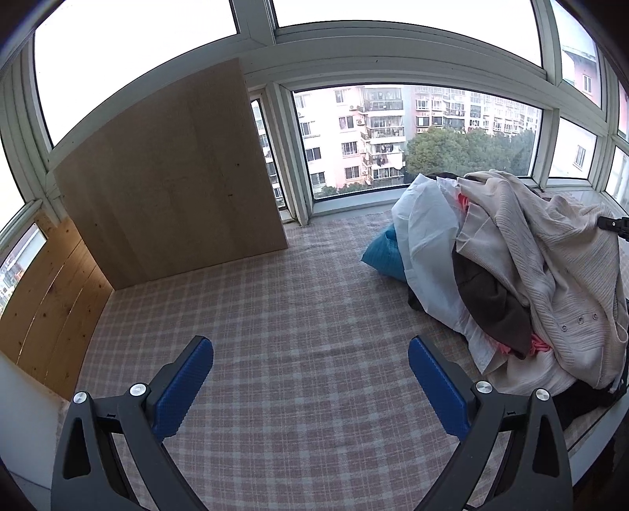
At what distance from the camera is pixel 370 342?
33.2 cm

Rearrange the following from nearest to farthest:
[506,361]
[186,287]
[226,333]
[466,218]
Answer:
1. [506,361]
2. [466,218]
3. [226,333]
4. [186,287]

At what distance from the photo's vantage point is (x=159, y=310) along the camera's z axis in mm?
448

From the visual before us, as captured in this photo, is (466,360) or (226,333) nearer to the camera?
(466,360)

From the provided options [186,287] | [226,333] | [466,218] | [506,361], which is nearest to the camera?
[506,361]

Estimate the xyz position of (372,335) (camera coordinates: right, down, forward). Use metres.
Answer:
(0.094, 0.100, 0.339)

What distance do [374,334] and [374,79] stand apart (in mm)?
476

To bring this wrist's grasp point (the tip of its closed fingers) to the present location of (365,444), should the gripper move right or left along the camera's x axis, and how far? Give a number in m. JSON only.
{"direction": "right", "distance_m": 0.069}

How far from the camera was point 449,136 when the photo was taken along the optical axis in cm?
48.4

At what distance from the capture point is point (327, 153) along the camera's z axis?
0.51 meters

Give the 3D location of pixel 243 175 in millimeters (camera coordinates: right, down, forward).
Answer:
(-119, -166, 408)

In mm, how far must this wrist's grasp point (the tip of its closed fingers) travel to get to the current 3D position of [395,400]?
221

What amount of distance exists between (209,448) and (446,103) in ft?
2.69

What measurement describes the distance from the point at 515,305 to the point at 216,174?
51.6cm

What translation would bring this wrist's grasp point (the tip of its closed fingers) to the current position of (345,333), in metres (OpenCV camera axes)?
(0.055, 0.064, 0.220)

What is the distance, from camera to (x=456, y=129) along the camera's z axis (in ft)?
1.53

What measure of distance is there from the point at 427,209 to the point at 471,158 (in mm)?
416

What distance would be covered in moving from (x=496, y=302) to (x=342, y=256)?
296mm

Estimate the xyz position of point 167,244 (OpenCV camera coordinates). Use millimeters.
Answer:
(-314, -50, 472)

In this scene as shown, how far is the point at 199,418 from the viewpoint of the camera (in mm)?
280

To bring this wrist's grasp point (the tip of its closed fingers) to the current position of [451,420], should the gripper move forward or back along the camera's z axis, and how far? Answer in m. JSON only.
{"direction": "back", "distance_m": 0.067}

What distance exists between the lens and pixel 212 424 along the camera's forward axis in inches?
10.76

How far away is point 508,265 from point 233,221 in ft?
1.58

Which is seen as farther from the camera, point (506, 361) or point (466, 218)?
point (466, 218)

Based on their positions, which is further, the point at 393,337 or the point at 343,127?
the point at 343,127

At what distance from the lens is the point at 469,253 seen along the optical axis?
0.858 feet

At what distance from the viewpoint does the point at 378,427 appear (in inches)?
9.59
